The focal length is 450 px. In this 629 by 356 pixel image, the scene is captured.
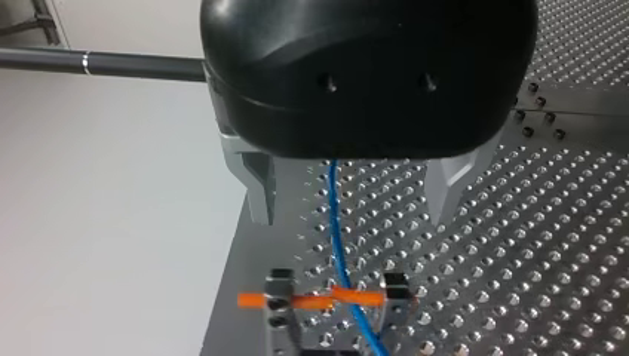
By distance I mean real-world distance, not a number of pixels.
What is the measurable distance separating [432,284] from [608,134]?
0.902ft

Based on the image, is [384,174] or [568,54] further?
[568,54]

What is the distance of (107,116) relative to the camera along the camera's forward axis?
1514 millimetres

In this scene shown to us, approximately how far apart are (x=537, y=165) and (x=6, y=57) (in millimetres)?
648

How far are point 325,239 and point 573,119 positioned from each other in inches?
12.08

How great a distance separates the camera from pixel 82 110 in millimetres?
1547

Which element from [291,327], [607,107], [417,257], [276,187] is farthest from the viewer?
[607,107]

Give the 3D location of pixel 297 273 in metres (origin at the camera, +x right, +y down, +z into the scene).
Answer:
(-0.015, 0.056, 0.307)

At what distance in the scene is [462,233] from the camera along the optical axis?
33.9 cm

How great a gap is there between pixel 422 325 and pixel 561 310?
3.70 inches

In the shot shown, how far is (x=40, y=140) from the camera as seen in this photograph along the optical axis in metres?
1.424

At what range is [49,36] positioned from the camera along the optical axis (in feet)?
6.135

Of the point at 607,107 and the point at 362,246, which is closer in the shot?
the point at 362,246

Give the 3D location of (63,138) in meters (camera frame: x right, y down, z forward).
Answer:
(-0.808, -0.168, 1.426)

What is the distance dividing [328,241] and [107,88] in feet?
5.151

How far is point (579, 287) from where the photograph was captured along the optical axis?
12.06 inches

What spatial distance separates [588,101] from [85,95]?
160.6 centimetres

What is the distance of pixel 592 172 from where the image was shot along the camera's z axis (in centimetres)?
39.9

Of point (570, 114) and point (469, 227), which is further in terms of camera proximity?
point (570, 114)

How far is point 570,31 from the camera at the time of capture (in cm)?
62.7

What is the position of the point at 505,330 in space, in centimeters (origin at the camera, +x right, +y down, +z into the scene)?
(11.5, 8.6, 28.0)

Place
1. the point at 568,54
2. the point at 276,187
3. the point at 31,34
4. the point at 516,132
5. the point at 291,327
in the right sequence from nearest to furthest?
the point at 291,327, the point at 276,187, the point at 516,132, the point at 568,54, the point at 31,34

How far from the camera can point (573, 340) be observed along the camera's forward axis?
27.6 cm
